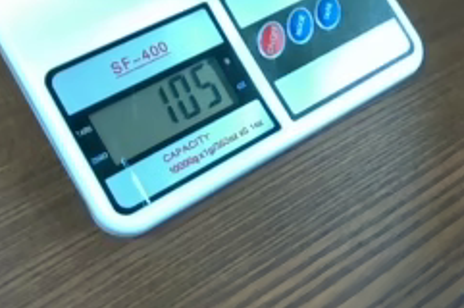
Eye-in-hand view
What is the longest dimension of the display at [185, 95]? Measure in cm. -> 4.9 centimetres
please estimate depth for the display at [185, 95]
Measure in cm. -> 22.4 centimetres
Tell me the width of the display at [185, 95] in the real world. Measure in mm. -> 19 millimetres
